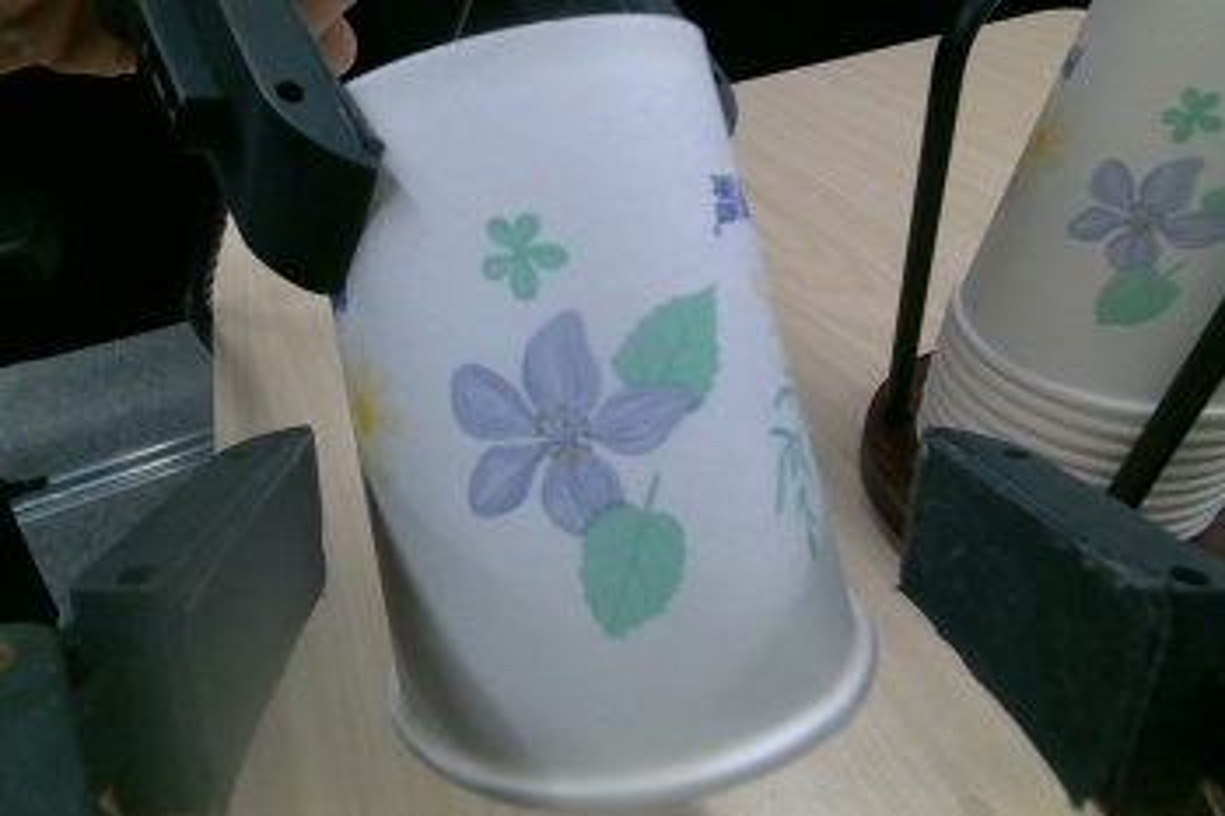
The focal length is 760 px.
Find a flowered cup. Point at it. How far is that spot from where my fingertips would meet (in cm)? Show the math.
Where the fingertips would meet: pixel (604, 463), depth ≈ 11.2 cm
Flowered cup: pixel (635, 649), depth ≈ 8.7 cm
Ahead = object depth − fingertip depth = 8.7 − 11.2 = -2.5 cm
Right of the fingertips ≈ 0.2 cm
Down from the fingertips ≈ 2.0 cm
Distance = √(ahead² + right² + down²) = √((-2.5)² + 0.2² + 2.0²) = 3.2 cm
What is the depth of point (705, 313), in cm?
8.9
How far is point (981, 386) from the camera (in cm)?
18.1
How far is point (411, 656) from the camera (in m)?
0.100
